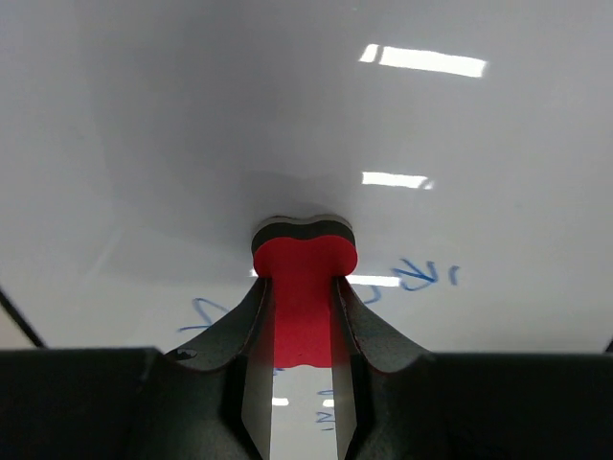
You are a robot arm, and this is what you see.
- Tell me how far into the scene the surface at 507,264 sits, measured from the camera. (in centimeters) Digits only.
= 16.2
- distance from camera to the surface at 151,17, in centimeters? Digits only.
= 10.5
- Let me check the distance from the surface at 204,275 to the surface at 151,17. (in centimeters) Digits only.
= 9.9
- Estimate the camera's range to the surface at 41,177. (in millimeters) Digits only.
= 135
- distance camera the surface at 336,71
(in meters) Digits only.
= 0.114
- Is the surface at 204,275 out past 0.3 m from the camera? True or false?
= False.
